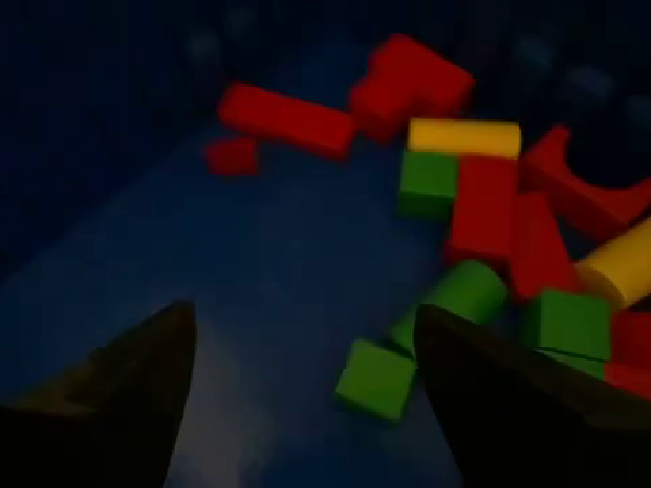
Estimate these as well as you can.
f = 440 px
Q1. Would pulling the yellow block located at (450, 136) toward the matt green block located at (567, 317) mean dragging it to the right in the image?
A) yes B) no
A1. A) yes

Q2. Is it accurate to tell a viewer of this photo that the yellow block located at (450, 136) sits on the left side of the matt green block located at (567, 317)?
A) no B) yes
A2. B) yes

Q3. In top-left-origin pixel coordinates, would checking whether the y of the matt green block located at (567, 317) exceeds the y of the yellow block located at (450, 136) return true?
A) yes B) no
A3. A) yes

